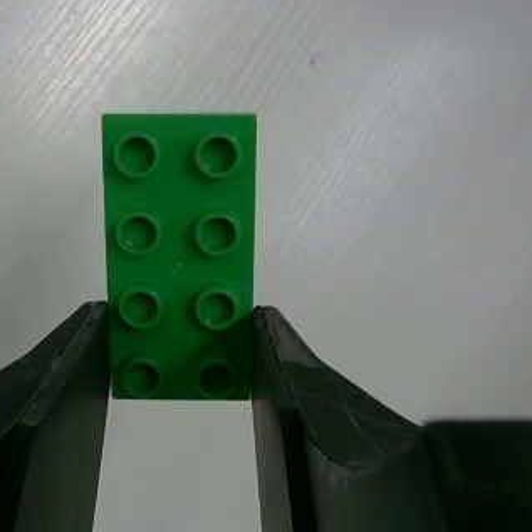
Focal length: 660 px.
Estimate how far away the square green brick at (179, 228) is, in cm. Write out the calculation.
Actual size ~ 6.1 cm
Endpoints: (179, 114), (179, 398)
Apparent size = 398 - 114 = 284 px
Depth = focal length * actual size / apparent size = 660 * 6.1 / 284 = 14.2 cm
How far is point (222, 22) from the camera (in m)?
0.304
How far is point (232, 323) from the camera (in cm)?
14.0
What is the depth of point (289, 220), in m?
0.327
